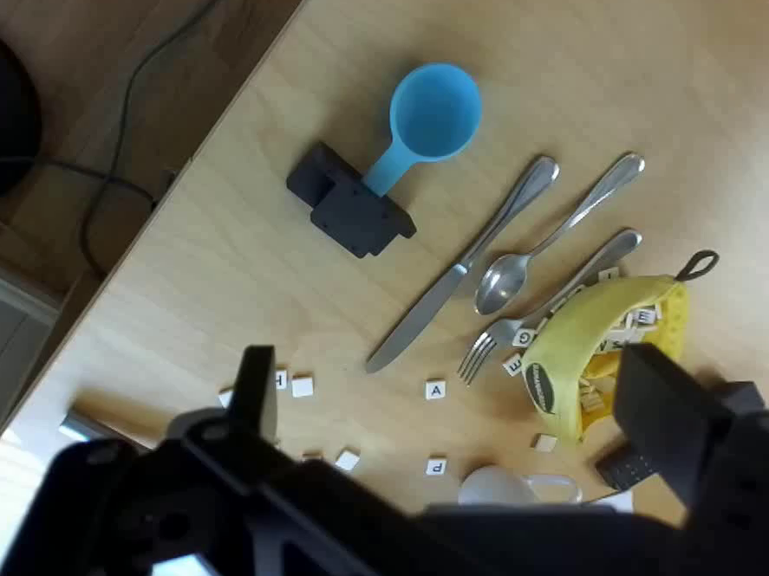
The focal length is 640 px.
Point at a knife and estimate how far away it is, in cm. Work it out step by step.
Location: (539, 176)
Opposite edges: (367, 371), (553, 160)
Size in pixels = √((553 − 367)² + (371 − 160)²) = 281 px
Physical size ≈ 25.2 cm
Distance = focal length × physical size ÷ size in pixels = 640 × 25.2 ÷ 281 = 57.4 cm
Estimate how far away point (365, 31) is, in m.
0.490
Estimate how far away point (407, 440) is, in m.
0.642
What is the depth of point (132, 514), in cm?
10.2
